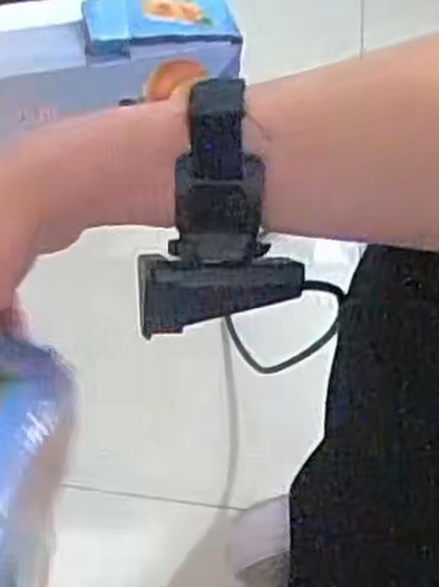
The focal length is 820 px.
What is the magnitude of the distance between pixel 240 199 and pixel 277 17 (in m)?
0.95

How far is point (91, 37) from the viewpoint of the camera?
71.0 centimetres

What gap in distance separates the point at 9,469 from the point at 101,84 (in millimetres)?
453

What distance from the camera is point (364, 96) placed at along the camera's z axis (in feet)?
1.12

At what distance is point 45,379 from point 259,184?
0.13 meters

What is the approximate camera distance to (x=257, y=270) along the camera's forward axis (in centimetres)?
38.2

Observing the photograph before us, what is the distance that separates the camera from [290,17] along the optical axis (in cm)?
125.3

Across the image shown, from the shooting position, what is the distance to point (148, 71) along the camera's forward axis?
72.0cm

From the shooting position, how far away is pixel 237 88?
35.3cm

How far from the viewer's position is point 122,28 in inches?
28.00

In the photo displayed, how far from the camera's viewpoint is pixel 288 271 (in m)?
0.38

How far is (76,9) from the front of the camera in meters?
0.73

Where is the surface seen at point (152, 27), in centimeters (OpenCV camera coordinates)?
(-5.8, -21.1, 71.7)

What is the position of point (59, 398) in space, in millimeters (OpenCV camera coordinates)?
(-73, 48, 371)

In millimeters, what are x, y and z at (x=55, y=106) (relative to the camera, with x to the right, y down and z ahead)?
(-140, -154, 721)
